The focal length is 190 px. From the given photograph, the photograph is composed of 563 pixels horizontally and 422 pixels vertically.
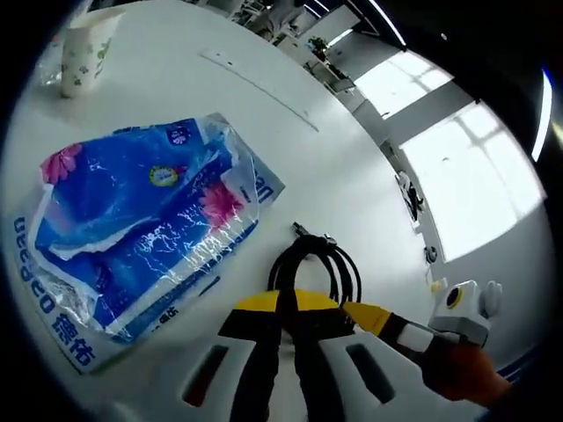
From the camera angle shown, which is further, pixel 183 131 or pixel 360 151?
pixel 360 151

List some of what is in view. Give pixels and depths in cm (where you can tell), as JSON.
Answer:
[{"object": "blue tissue pack", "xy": [144, 233], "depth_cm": 7.5}, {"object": "paper cup", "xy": [83, 55]}, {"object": "coiled black cable", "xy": [318, 264]}]

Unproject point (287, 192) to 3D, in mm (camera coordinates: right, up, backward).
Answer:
(0, 18, -210)

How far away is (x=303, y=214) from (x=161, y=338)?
18.5cm

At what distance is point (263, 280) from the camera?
0.466ft

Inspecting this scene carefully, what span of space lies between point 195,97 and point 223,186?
136mm

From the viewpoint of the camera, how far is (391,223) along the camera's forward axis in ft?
1.66

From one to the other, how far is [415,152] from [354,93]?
5.390ft

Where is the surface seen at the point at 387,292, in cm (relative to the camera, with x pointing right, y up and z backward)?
(20.1, -16.7, -30.6)

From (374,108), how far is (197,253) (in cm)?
171.6

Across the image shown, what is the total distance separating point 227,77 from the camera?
9.02 inches

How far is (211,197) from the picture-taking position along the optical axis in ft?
0.39

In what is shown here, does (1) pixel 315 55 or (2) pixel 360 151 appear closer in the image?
(2) pixel 360 151

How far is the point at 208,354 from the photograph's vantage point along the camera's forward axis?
47 mm

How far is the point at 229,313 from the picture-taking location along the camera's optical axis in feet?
0.36

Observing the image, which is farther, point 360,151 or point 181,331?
point 360,151

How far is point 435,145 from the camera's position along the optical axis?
1838mm

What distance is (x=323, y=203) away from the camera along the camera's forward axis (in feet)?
0.84
